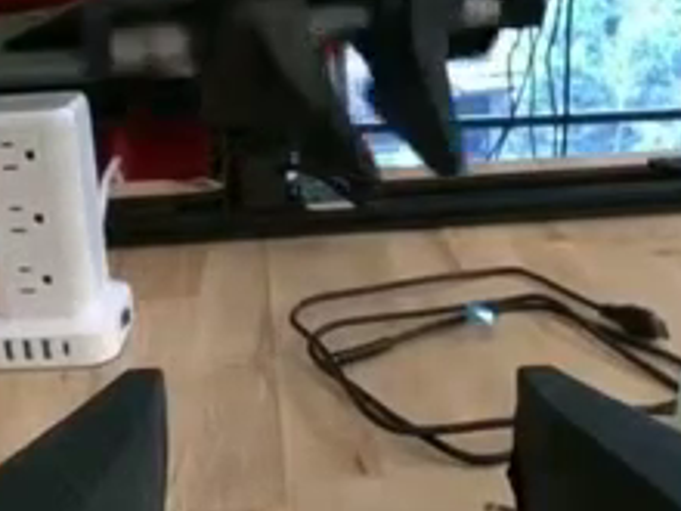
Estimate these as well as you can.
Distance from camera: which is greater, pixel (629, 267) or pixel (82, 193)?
Pixel (629, 267).
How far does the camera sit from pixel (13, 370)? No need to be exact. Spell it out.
Fifty-six centimetres.
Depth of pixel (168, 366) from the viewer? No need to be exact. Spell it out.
Fifty-six centimetres.
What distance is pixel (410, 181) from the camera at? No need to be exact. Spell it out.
Eighty-four centimetres.
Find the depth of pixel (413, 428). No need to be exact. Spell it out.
Forty-eight centimetres.
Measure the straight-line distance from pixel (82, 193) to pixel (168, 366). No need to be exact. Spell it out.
Eleven centimetres.
